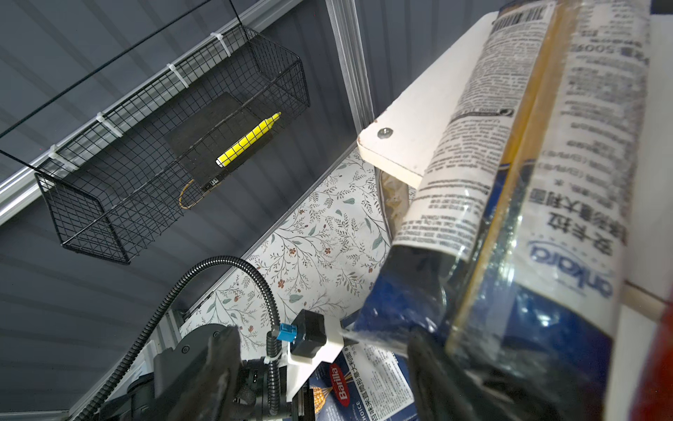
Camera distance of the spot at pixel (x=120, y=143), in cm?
approximately 37.8 centimetres
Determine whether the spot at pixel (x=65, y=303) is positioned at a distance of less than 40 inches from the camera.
yes
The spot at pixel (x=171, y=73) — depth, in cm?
approximately 37.0 centimetres
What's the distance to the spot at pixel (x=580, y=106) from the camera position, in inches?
approximately 4.6 inches
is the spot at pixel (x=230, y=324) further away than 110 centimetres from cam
no
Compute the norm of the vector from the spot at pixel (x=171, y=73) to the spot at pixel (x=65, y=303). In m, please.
approximately 0.450 metres
